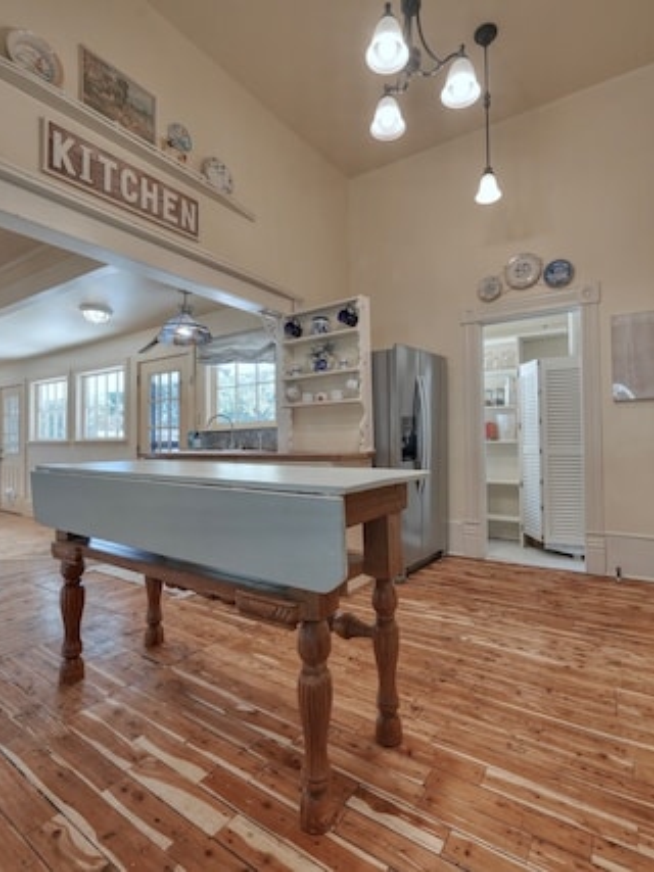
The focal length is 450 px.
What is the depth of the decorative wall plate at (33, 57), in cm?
193.9
